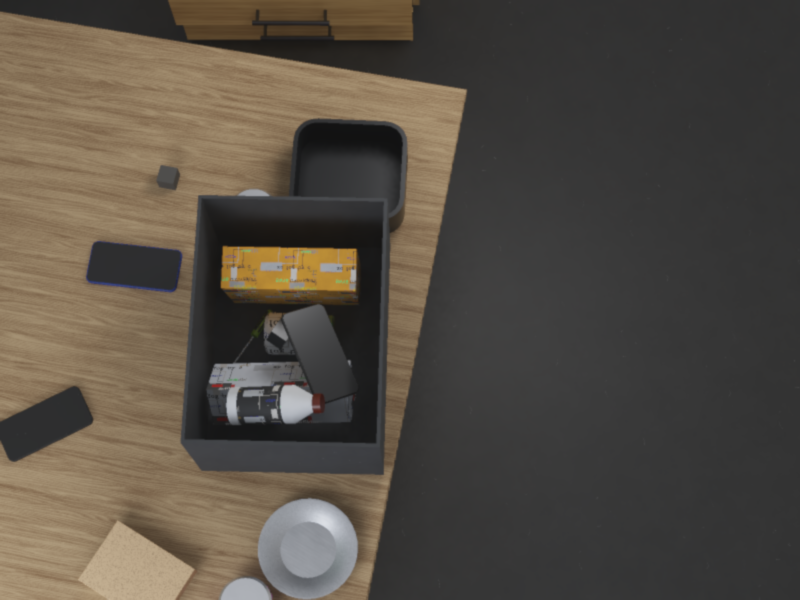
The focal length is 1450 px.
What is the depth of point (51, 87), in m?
2.603
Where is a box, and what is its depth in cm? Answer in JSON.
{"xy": [291, 275], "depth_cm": 231.5}
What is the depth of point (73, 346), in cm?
245.5
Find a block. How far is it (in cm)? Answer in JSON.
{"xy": [278, 335], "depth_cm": 233.8}
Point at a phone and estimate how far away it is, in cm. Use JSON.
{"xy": [319, 353], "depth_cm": 226.2}
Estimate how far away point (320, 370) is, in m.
2.251
